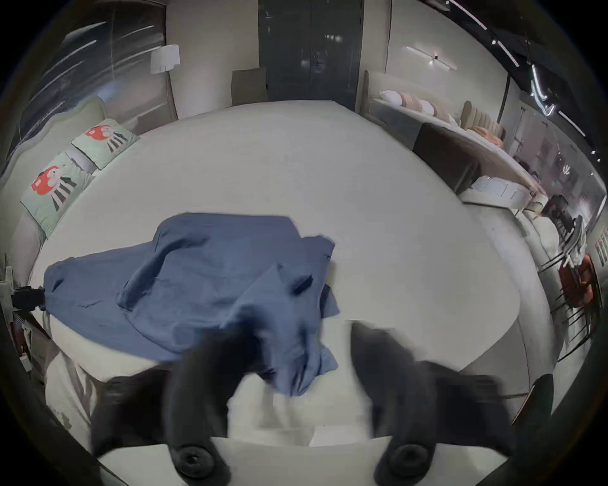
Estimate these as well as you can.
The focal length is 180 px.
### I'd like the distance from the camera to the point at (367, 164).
That's 341 millimeters.

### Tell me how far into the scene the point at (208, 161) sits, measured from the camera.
Somewhere near 343 millimeters.

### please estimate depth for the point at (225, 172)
Roughly 308 millimeters from the viewpoint.

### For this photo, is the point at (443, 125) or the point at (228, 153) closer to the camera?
I'd say the point at (228, 153).

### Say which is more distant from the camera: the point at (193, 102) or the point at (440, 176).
the point at (193, 102)

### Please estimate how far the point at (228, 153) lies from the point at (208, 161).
I'd say 51 millimeters.

